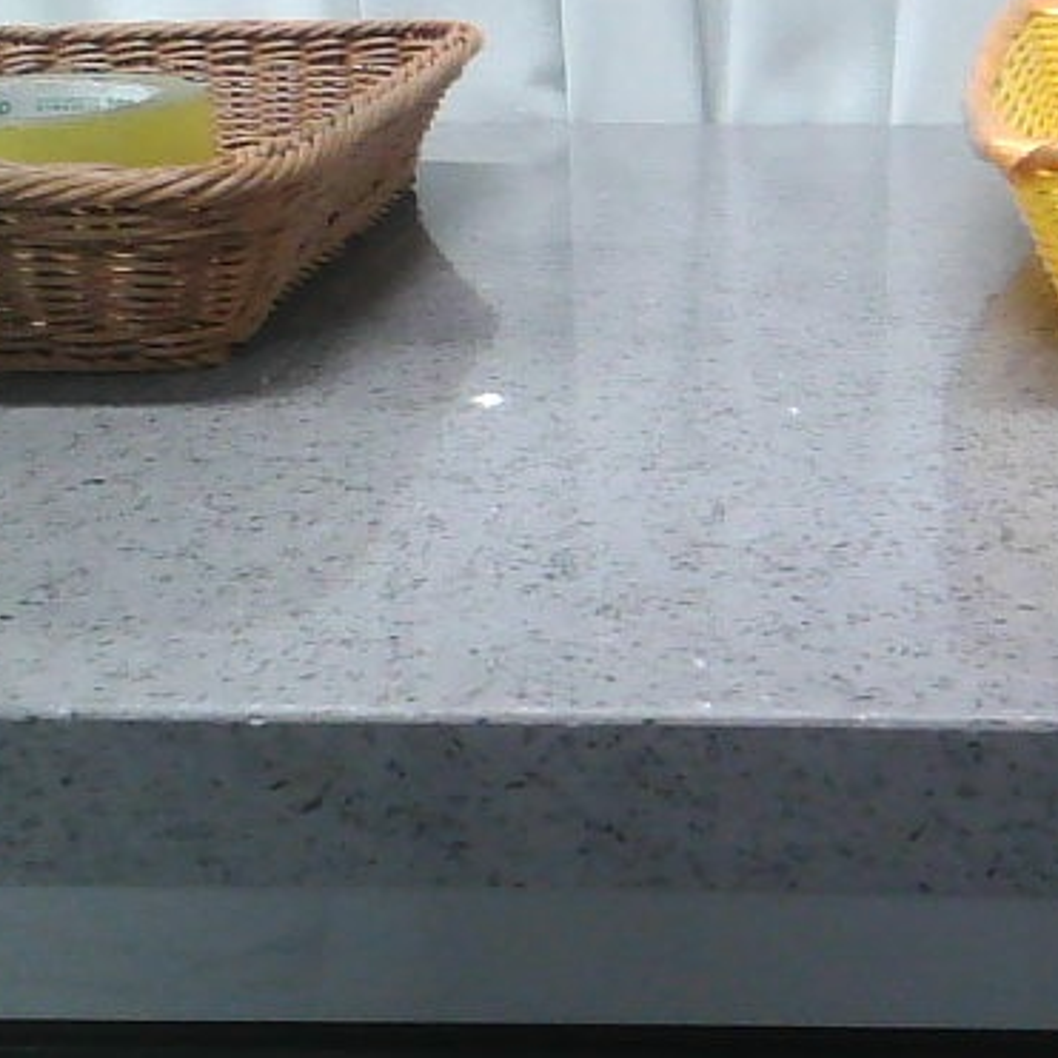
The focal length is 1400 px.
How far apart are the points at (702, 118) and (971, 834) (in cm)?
66.6
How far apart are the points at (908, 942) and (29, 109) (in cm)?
43.4
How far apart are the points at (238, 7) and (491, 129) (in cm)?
16.7
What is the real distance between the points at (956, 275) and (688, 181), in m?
0.174
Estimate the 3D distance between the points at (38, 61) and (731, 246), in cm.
39.7
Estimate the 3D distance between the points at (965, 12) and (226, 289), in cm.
54.0
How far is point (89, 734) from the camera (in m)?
0.254
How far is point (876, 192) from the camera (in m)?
0.870
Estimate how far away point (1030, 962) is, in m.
0.295
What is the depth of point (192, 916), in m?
0.293
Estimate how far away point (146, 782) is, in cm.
25.7
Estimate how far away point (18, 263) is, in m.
0.380
